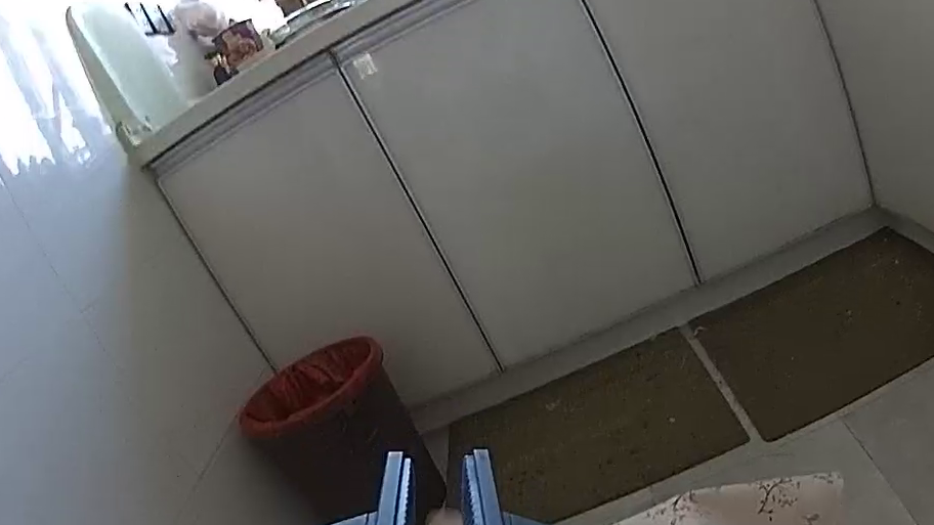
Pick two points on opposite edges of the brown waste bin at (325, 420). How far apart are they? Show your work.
True span ≈ 22.0 cm
Opposite edges: (283, 474), (408, 415)
Apparent span = √((408 − 283)² + (474 − 415)²) = 138 px
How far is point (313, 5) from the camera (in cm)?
139.2
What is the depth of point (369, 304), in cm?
112.8
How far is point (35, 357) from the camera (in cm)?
66.2
